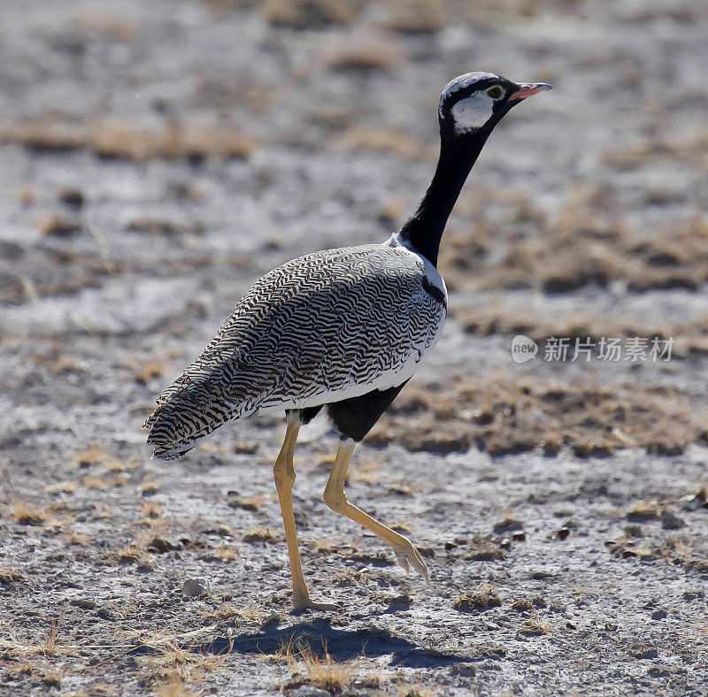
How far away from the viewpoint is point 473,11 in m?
36.5

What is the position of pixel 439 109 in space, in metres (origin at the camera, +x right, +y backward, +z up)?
(0.46, -11.65, 1.30)

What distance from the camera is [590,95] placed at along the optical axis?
29.1 meters

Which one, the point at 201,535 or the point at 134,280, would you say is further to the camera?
the point at 134,280

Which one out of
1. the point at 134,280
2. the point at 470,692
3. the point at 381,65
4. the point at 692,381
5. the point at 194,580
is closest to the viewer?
the point at 470,692

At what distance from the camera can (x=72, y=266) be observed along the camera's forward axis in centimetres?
1858

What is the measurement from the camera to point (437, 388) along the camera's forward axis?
15.3m

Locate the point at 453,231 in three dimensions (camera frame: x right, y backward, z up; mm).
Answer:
(967, -20859, 1139)

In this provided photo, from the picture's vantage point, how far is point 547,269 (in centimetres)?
1887

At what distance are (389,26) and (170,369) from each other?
64.6ft

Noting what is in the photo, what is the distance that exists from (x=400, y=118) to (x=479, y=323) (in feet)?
34.8

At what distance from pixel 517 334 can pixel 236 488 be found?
15.4ft

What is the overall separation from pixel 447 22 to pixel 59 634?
26544mm

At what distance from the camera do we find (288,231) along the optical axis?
20656mm

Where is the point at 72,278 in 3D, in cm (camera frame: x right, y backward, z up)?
(-238, -1812, 59)

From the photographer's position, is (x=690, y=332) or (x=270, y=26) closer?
(x=690, y=332)

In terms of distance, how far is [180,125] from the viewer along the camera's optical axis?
25516 millimetres

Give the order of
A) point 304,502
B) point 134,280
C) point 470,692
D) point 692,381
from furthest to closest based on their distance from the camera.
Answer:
1. point 134,280
2. point 692,381
3. point 304,502
4. point 470,692

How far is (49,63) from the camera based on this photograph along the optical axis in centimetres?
2989

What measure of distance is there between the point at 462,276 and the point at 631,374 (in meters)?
3.64

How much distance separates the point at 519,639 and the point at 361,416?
1.42 m

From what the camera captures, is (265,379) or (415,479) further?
(415,479)

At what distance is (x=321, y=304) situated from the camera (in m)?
10.2
